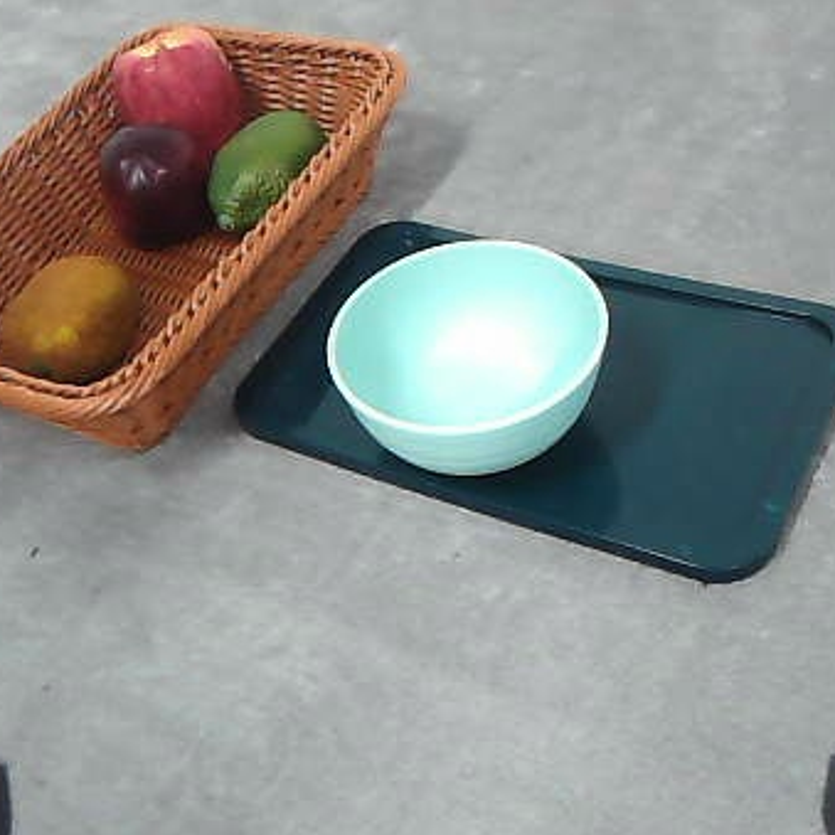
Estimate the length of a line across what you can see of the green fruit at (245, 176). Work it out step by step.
Actual size ≈ 7.3 cm
Edge pixels: (212, 210), (306, 116)
Apparent size = √((306 − 212)² + (210 − 116)²) = 133 px
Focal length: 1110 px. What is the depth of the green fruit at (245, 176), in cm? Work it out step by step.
Distance = focal length × actual size ÷ apparent size = 1110 × 7.3 ÷ 133 = 60.9 cm
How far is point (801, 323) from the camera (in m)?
0.518
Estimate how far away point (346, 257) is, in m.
0.606
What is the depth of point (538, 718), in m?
0.419
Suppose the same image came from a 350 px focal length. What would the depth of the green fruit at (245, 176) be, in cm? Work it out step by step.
Distance = focal length × actual size ÷ apparent size = 350 × 7.3 ÷ 133 = 19.2 cm
